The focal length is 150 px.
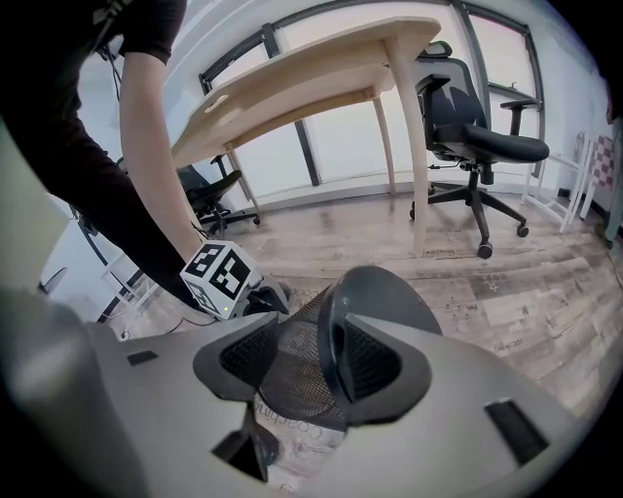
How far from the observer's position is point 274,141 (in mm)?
1242

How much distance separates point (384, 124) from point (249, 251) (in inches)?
46.65

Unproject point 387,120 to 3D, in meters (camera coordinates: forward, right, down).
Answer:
(0.905, 0.628, -1.038)

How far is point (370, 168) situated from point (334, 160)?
34.8 centimetres

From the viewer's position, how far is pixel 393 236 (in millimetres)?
656

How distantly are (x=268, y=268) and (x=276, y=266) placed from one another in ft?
0.16

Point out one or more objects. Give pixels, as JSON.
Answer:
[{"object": "wooden table", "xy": [322, 77]}, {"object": "wastebasket", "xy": [375, 305]}]

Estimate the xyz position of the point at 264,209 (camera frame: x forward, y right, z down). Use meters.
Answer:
(1.473, -0.491, -0.385)

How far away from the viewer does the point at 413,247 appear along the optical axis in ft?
1.86

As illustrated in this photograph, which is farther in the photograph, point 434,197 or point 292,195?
point 292,195

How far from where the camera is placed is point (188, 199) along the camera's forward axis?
0.77 m

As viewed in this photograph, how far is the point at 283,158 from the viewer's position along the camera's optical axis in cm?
133.8

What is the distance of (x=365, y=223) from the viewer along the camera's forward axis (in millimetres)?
811

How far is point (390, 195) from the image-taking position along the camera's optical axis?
1.00 metres

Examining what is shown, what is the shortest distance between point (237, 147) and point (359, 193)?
3.553 ft

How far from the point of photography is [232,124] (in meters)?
0.59

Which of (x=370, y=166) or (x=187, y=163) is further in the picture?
(x=370, y=166)
